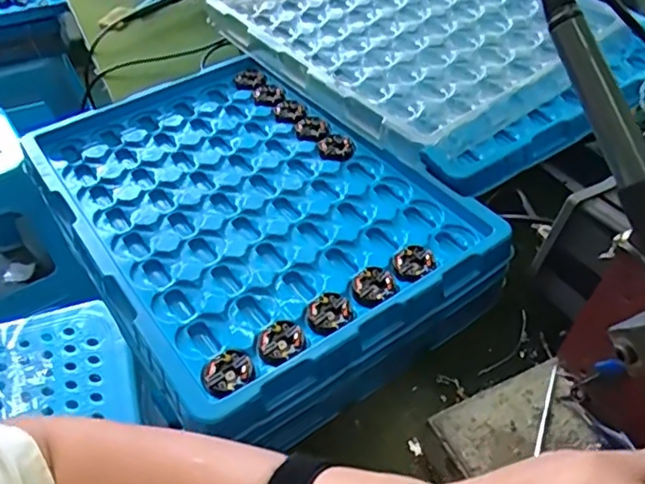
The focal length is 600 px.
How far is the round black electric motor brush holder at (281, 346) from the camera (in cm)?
39.9
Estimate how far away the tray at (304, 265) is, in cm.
52.0
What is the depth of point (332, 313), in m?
0.410
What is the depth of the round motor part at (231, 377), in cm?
38.2
